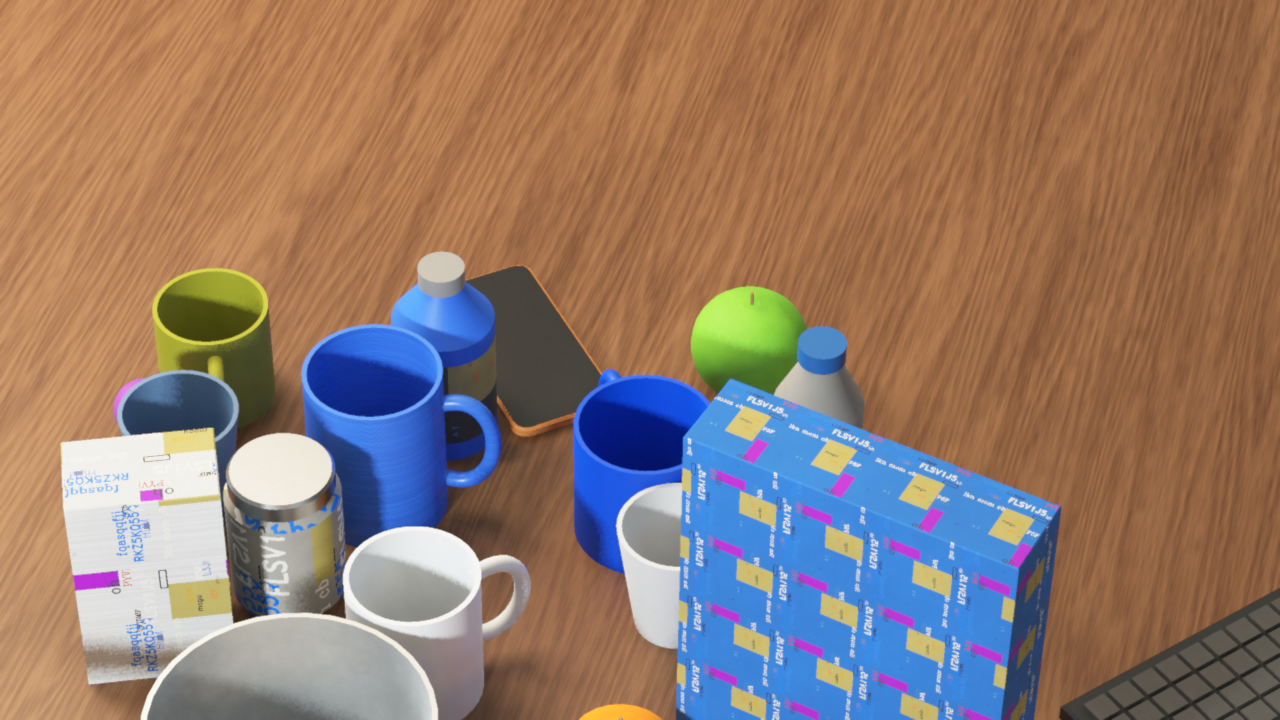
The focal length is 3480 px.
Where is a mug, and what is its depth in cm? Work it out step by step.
Position in the image: (392, 448)
Edge pixels: (328, 450), (473, 398)
Span in pixels = sqrt((473 - 328)^2 + (450 - 398)^2) = 154 px
Actual span: about 9.6 cm
Distance from the camera = focal length * actual span / span in pixels = 3480 * 9.6 / 154 = 216.9 cm
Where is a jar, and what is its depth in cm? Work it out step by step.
Position in the image: (285, 526)
Edge pixels: (278, 434), (290, 612)
Span in pixels = sqrt((290 - 278)^2 + (612 - 434)^2) = 178 px
Actual span: about 11.1 cm
Distance from the camera = focal length * actual span / span in pixels = 3480 * 11.1 / 178 = 217.0 cm
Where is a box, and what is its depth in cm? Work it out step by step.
Position in the image: (145, 549)
Edge pixels: (72, 563), (225, 548)
Span in pixels = sqrt((225 - 72)^2 + (563 - 548)^2) = 154 px
Actual span: about 9.1 cm
Distance from the camera = focal length * actual span / span in pixels = 3480 * 9.1 / 154 = 205.6 cm
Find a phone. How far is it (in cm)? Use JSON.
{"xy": [534, 354], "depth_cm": 234.9}
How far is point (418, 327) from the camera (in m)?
2.221
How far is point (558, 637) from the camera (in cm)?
217.0
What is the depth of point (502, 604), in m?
2.190
